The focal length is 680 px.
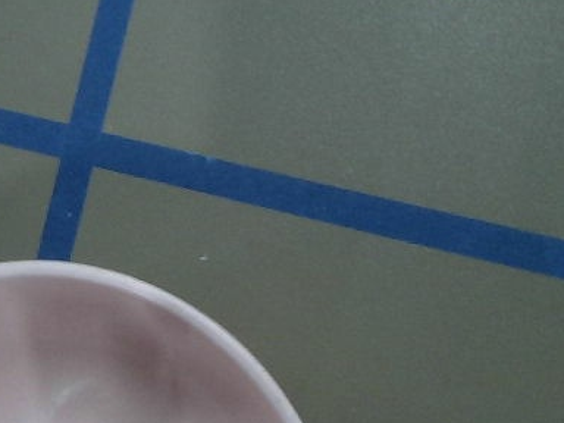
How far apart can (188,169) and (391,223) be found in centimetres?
5.8

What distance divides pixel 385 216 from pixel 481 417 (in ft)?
0.192

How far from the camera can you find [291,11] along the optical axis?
18.9cm

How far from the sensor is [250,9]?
0.622ft

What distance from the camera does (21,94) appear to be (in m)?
0.193

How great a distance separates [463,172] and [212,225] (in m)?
0.069

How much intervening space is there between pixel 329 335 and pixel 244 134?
0.197ft

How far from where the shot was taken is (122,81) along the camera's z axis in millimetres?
191

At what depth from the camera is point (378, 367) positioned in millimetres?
183

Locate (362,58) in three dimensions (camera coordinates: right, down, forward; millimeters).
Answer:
(22, -42, 187)

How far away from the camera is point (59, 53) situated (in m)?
0.193

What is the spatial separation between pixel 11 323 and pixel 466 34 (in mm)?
138

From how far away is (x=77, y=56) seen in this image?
0.193 m

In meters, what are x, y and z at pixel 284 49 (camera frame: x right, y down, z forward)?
(0.001, -0.045, 0.188)

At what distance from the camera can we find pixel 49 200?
7.53 inches

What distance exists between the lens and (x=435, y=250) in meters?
0.183

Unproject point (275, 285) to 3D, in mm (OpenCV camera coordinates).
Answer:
(-2, 20, 186)
